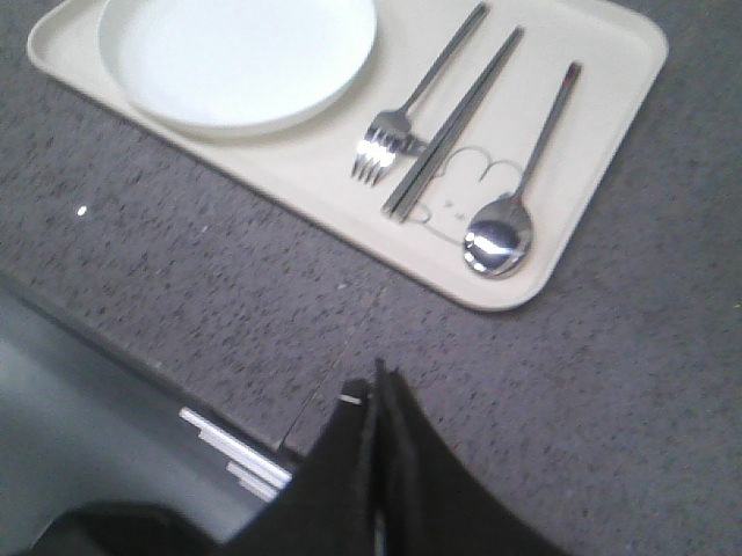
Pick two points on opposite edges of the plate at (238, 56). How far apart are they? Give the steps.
True size: about 16.7 cm
Opposite edges: (107, 68), (362, 68)
Size in the image = 362 - 107 = 255 px
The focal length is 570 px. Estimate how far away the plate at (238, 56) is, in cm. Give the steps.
Depth = focal length * true size / size in the image = 570 * 16.7 / 255 = 37.3 cm
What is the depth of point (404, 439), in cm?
8.7
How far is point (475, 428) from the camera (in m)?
0.281
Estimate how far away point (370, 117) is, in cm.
37.4
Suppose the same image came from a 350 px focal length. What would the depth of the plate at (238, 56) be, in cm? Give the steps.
Depth = focal length * true size / size in the image = 350 * 16.7 / 255 = 22.9 cm
